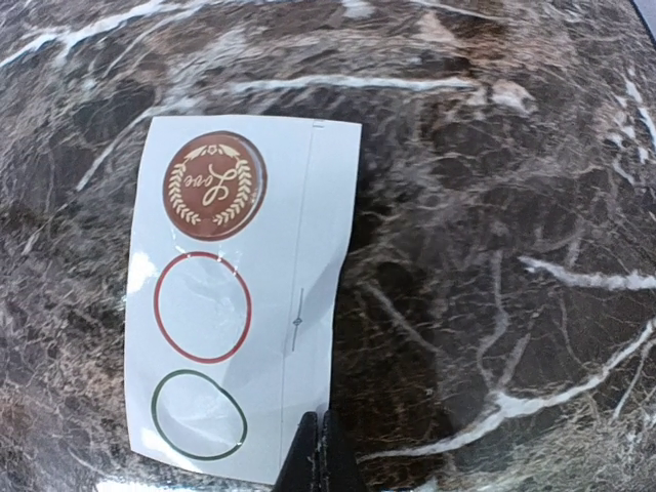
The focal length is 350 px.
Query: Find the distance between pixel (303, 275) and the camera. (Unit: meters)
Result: 0.099
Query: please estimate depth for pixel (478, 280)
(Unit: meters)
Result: 0.096
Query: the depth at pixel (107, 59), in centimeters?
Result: 11.3
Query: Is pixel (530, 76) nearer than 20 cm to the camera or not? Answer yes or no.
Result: Yes
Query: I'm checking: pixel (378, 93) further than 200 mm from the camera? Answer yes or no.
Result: No
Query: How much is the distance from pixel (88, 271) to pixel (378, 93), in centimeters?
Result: 11.5
